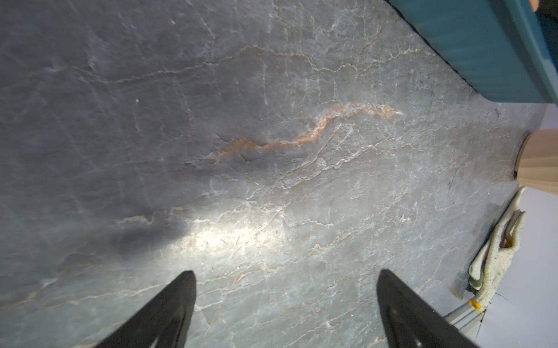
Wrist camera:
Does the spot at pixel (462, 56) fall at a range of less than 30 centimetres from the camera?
Yes.

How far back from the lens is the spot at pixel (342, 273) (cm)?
The spot at pixel (342, 273) sits about 19.8 centimetres away.

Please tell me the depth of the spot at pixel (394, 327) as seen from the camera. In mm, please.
About 81 millimetres.

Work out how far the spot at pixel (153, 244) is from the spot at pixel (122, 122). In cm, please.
Around 6.3 centimetres, point to point.

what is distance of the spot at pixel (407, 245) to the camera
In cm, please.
Looks like 24.8 centimetres.

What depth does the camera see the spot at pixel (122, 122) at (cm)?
Close to 9.4 centimetres.

